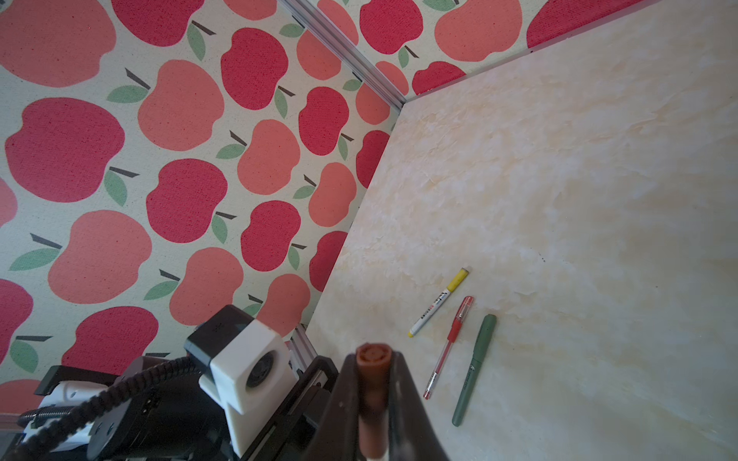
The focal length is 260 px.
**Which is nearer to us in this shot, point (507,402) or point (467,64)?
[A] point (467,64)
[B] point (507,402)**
B

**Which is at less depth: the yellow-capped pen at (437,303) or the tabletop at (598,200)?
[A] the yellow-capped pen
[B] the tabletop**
B

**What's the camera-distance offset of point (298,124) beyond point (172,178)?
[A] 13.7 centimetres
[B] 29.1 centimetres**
A

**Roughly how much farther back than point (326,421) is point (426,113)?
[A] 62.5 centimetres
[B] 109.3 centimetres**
A

